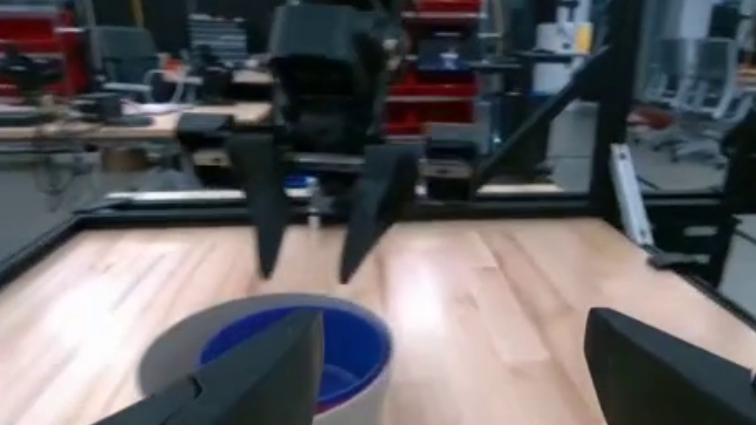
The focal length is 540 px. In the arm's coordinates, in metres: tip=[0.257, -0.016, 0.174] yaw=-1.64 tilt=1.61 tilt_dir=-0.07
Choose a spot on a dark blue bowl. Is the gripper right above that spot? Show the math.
Dark blue bowl: at (349, 353)
Spot straight below the gripper: below the picture
Gap right in the picture ~ -0.051 m
Gap up in the picture ~ 0.239 m
Picture right, in the arm's axes = (cos(yaw), sin(yaw)) = (cos(-1.64), sin(-1.64)) = (-0.069, -0.998)
Picture up, in the arm's axes = (-sin(yaw), cos(yaw)) = (0.998, -0.069)
Move = gap right * picture right + gap up * picture up = -0.051 * (-0.069, -0.998) + 0.239 * (0.998, -0.069) = (0.242, 0.034) m
Target = tip + move = (0.257, -0.016) + (0.242, 0.034) = (0.499, 0.018) m
Length of the move = sqrt(0.242**2 + 0.034**2) = 0.244 m
Lined up (within 0.02 m)? 0.244 >= 0.02, so no
